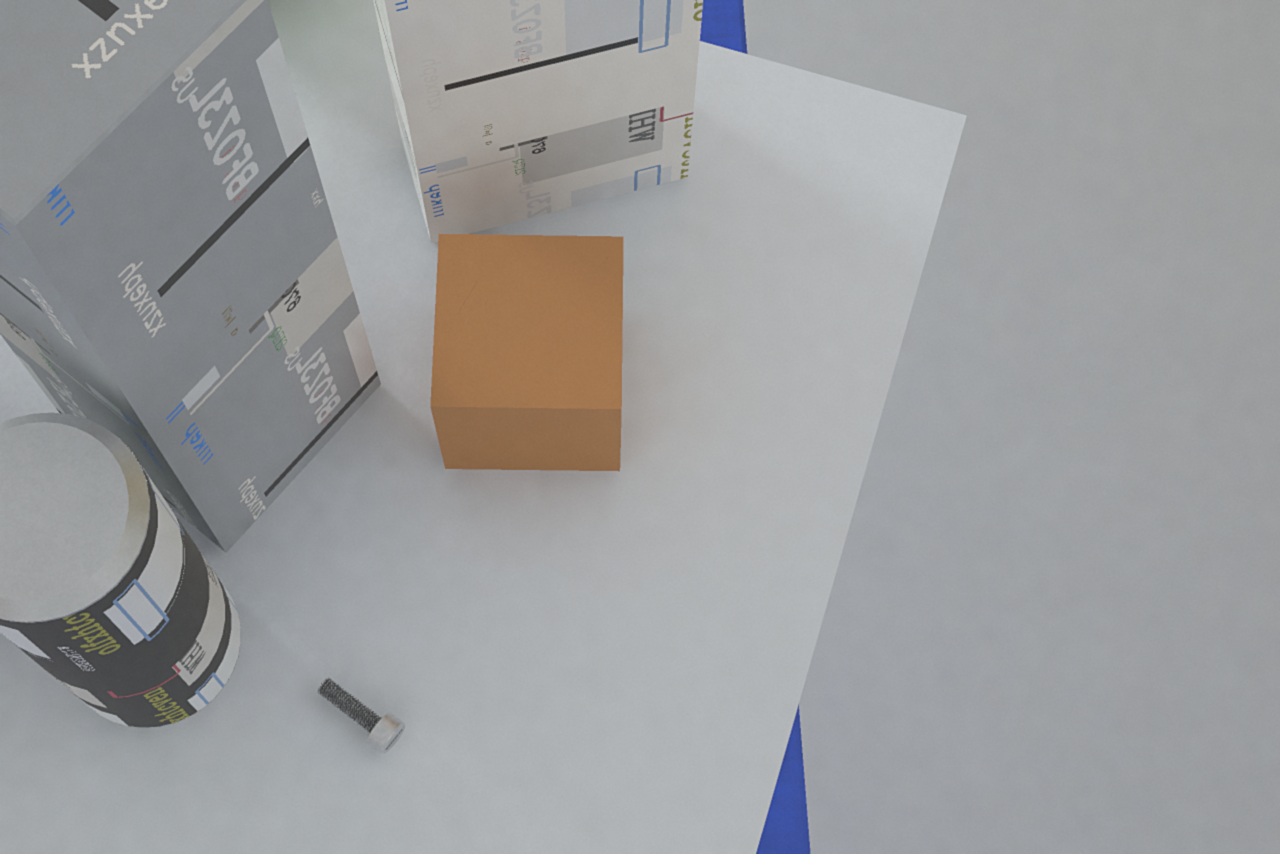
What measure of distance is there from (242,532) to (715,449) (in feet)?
0.49

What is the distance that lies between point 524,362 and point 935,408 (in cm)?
89.2

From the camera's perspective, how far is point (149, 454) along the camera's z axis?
20.86 inches

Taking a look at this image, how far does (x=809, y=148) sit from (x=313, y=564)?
0.709 ft

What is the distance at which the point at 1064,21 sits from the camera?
5.031ft

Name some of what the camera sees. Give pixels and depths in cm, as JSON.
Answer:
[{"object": "block", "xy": [528, 352], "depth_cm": 56.2}, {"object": "bolt", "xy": [364, 716], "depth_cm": 57.2}]

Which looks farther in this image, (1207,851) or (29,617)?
(1207,851)

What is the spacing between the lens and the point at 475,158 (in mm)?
590

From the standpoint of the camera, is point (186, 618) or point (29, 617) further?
point (186, 618)

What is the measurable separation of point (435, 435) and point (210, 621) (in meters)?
0.10

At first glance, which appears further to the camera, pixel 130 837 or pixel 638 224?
pixel 638 224

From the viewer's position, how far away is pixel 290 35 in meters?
0.66

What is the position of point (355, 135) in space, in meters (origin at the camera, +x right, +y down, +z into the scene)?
(-0.096, -0.098, 0.649)

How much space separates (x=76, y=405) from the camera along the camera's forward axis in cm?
55.6

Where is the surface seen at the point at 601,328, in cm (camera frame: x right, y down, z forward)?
(-1.1, -2.9, 56.5)

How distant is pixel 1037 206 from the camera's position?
1.48 m

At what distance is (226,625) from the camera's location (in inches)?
22.08

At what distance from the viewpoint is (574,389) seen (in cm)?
55.9
